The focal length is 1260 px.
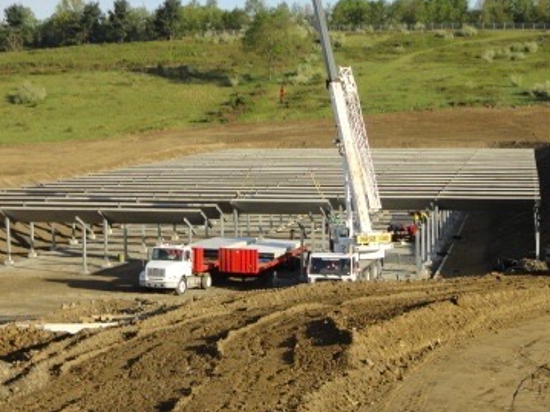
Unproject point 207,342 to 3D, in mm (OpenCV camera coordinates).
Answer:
(-1190, 2409, 22316)

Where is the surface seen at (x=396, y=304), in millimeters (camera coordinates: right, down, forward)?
(2566, 2079, 26672)

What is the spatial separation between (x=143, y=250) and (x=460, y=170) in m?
14.9

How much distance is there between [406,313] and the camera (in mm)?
24094

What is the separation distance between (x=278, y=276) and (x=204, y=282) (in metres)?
2.74

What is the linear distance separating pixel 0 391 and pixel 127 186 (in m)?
33.7

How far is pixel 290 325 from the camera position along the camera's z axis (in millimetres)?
23506

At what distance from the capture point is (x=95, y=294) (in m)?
36.9

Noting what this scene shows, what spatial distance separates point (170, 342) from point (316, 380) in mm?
4707

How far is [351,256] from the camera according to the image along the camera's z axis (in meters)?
35.2

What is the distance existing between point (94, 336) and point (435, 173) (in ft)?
107

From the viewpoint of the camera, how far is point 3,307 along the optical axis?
34.3 meters

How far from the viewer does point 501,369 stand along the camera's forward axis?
67.0 feet

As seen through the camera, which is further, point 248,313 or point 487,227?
point 487,227

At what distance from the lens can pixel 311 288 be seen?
3090 centimetres

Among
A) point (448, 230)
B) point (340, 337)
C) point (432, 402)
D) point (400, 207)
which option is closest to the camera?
point (432, 402)

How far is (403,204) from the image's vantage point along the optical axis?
42.4m

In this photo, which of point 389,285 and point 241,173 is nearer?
point 389,285

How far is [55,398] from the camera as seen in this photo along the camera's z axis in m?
18.3

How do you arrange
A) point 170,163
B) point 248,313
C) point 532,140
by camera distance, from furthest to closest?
point 532,140 → point 170,163 → point 248,313

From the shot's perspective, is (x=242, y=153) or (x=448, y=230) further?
(x=242, y=153)

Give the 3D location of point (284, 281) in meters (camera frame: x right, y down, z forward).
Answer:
(0.29, 2.33, 39.22)

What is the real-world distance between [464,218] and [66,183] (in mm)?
18457
